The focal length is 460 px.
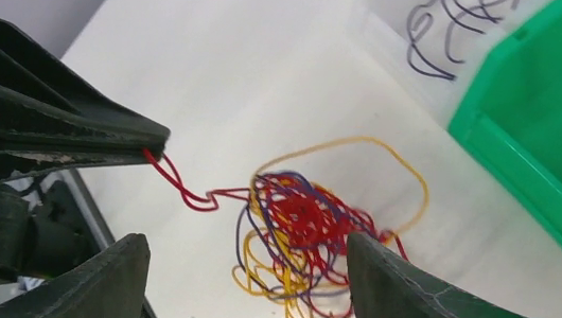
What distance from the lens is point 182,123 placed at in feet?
1.579

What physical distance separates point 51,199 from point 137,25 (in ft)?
0.791

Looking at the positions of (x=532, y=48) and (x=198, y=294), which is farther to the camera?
(x=198, y=294)

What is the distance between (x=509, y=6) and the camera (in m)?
0.351

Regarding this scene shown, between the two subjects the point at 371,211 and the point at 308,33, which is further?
the point at 308,33

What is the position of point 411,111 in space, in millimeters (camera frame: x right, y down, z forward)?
(100, -36, 364)

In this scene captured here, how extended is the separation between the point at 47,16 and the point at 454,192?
59.1cm

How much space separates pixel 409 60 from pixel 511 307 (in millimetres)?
171

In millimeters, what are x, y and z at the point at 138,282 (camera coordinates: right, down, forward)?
(-42, 36, 130)

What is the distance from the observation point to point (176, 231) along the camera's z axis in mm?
437

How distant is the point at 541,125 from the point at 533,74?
0.134 feet

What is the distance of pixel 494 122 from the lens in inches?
12.33

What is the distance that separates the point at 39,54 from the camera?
0.577ft

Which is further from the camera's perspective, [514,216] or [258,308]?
[258,308]

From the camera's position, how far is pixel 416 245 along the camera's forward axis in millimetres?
328

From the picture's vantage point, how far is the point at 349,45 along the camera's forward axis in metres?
0.414

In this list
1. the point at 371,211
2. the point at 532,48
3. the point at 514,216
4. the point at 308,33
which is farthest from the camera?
the point at 308,33

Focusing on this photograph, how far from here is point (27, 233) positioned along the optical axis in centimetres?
42.0

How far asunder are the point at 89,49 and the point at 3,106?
0.530 metres

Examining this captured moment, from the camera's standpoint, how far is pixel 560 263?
0.285 metres

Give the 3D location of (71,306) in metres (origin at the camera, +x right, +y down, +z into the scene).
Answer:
(-0.040, 0.028, 0.083)

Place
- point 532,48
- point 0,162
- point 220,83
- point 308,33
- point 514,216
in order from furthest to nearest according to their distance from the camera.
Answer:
point 220,83
point 308,33
point 514,216
point 532,48
point 0,162

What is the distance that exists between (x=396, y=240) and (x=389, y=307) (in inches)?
9.50
